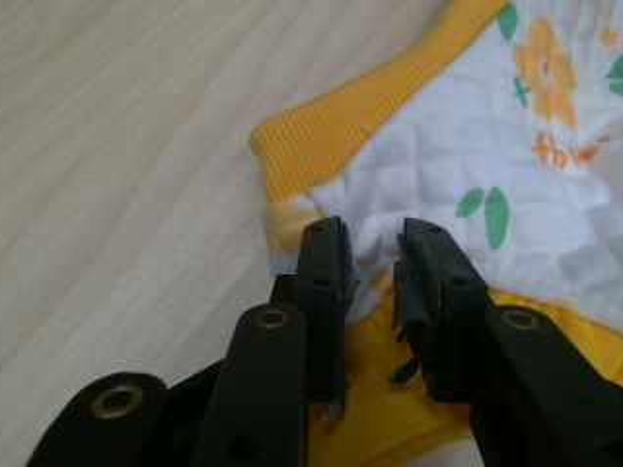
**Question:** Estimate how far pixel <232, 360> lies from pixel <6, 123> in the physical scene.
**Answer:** Just about 125 mm.

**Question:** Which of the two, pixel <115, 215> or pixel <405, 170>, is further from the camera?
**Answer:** Pixel <115, 215>, by depth.

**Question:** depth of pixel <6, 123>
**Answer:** About 137 mm from the camera.

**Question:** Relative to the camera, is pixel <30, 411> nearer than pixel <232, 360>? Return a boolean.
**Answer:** false

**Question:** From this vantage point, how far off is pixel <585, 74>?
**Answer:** Somewhere near 114 mm.

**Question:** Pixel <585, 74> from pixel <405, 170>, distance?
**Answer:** Around 64 mm, point to point.

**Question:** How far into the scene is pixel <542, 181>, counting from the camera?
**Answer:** 96 mm.

